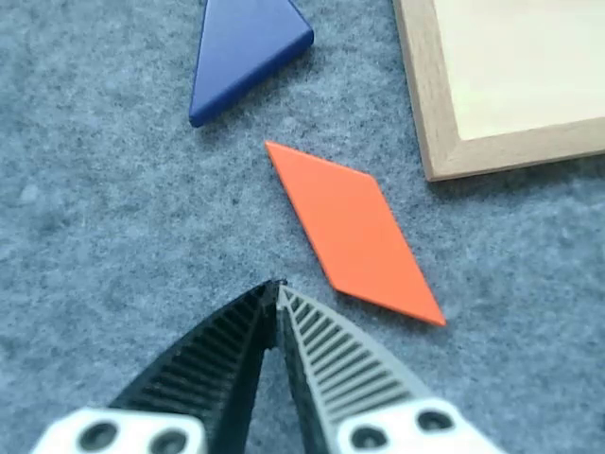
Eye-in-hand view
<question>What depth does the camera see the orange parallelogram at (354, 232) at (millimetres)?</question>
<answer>123 mm</answer>
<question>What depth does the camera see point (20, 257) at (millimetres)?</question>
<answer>135 mm</answer>
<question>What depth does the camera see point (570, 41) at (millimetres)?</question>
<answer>129 mm</answer>
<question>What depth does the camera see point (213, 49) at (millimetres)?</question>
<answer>128 mm</answer>
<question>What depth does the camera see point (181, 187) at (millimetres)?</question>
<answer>134 mm</answer>
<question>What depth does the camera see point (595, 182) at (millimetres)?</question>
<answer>129 mm</answer>
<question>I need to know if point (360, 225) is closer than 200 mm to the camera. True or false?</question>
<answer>true</answer>
